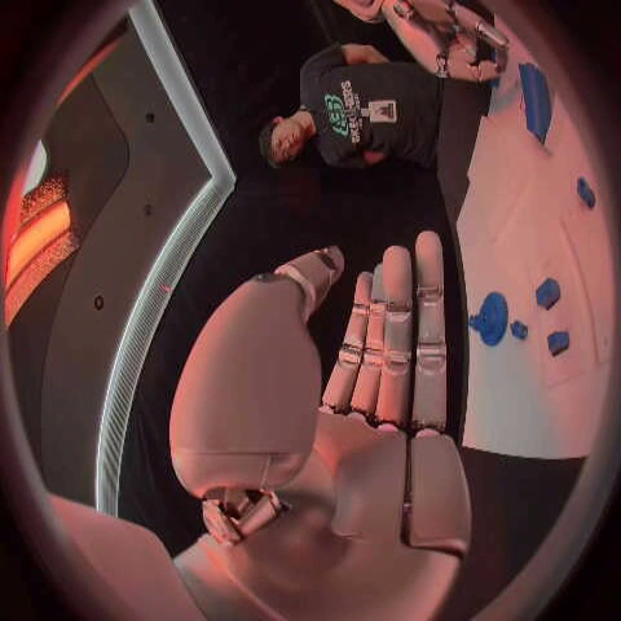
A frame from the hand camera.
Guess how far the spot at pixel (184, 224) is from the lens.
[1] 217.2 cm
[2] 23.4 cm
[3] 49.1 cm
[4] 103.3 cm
[4] 103.3 cm
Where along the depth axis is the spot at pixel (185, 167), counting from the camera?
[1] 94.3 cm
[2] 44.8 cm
[1] 94.3 cm
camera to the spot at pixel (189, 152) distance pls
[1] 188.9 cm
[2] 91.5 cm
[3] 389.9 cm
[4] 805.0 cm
[2] 91.5 cm
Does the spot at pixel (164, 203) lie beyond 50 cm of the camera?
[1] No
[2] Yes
[2] Yes
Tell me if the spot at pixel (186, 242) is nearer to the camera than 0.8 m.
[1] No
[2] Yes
[1] No
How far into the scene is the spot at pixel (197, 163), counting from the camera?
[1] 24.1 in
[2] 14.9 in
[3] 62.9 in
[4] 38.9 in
[4] 38.9 in
